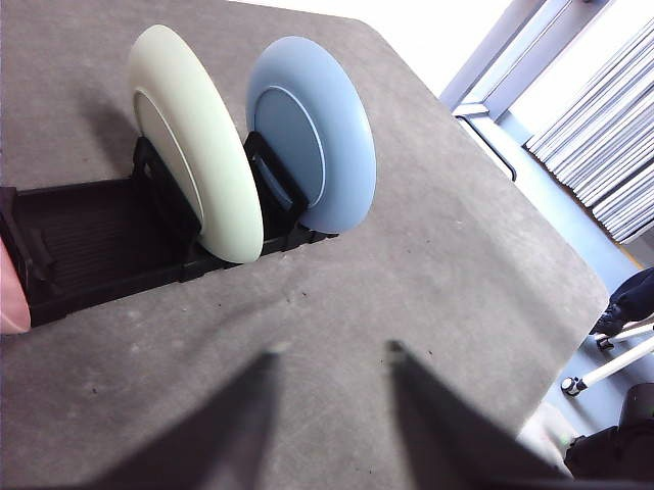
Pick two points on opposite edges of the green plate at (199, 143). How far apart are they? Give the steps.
Real span ≈ 17.9 cm
Opposite edges: (139, 38), (258, 258)
Span in the image = √((258 − 139)² + (258 − 38)²) = 250 px
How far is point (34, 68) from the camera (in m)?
0.49
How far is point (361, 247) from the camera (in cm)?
58.7
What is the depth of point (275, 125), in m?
0.46
